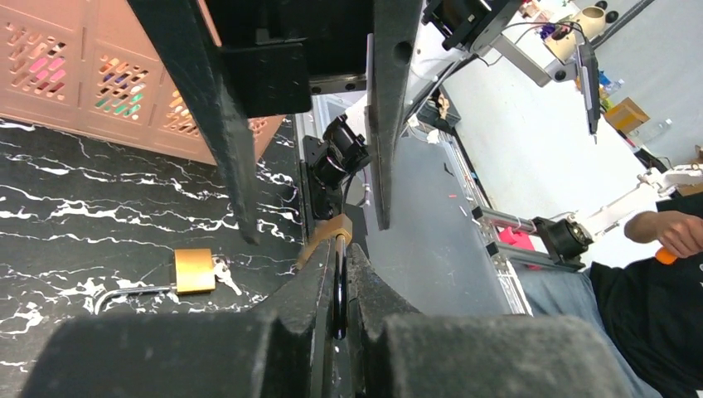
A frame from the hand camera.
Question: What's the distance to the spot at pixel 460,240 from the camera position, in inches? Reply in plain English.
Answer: The depth of the spot at pixel 460,240 is 33.4 in.

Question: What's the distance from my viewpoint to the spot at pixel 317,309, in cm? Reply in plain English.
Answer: The camera sees the spot at pixel 317,309 at a depth of 7.8 cm.

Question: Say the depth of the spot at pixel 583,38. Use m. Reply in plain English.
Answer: Relative to the camera, the spot at pixel 583,38 sits at a depth of 0.721 m.

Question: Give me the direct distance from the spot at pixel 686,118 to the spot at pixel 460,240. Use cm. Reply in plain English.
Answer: Measured in 3D, the distance from the spot at pixel 686,118 to the spot at pixel 460,240 is 202.5 cm.

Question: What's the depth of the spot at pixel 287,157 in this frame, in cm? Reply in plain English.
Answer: Looking through the camera, the spot at pixel 287,157 is about 67.9 cm away.

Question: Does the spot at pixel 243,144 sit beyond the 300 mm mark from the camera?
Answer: no

